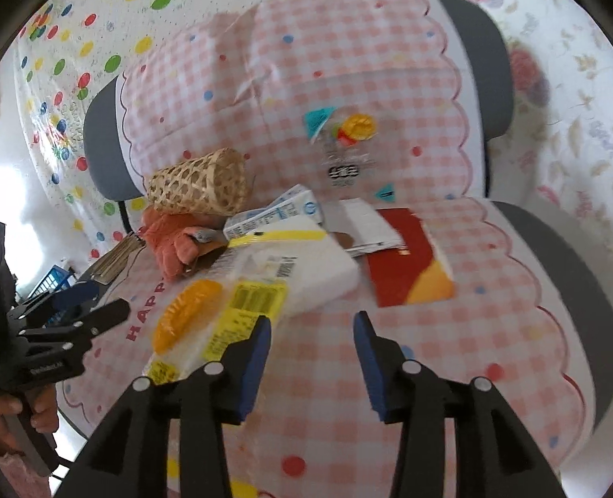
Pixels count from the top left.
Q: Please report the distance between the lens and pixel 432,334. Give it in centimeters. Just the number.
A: 16.1
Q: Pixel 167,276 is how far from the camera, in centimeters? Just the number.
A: 25.4
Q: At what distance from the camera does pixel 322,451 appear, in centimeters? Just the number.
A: 11.2
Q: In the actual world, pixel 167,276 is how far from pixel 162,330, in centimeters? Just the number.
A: 10.5
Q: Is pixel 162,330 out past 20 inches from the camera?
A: no
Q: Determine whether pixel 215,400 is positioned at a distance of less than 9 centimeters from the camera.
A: yes
